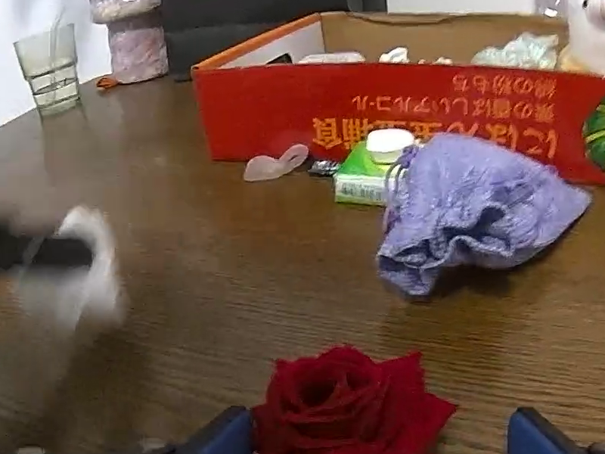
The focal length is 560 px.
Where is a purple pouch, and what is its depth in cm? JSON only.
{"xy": [476, 211], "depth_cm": 20.9}
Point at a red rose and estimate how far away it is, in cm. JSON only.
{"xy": [349, 424], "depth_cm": 12.7}
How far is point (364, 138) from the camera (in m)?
0.343
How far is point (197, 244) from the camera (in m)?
0.292
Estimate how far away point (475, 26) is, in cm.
48.2
